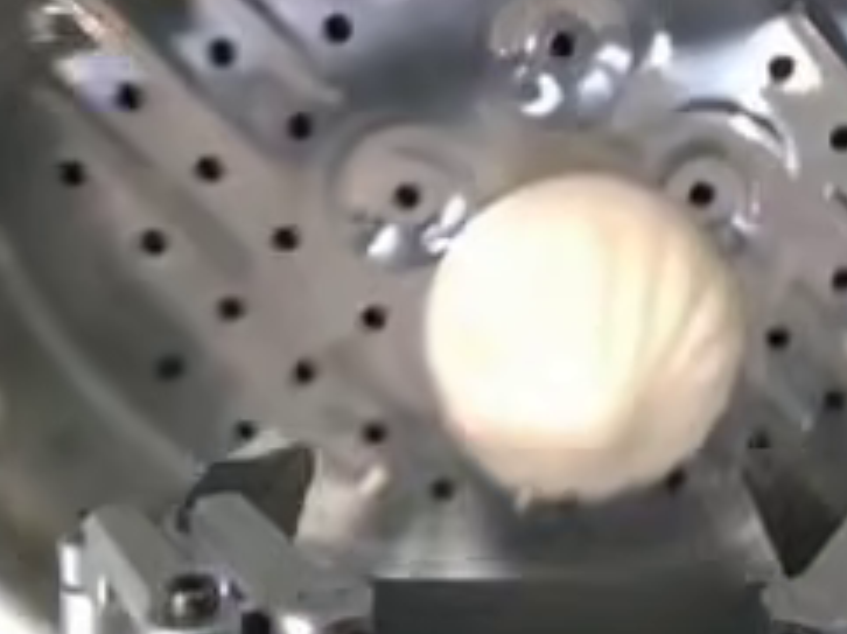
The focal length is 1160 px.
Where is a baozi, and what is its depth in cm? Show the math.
Position in the image: (579, 341)
Edge pixels: (532, 183), (634, 488)
Apparent size = sqrt((634 - 532)^2 + (488 - 183)^2) = 322 px
Actual size ≈ 7.4 cm
Distance = focal length * actual size / apparent size = 1160 * 7.4 / 322 = 26.7 cm
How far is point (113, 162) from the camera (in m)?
0.272
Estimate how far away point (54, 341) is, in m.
0.276
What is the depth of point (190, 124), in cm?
27.0
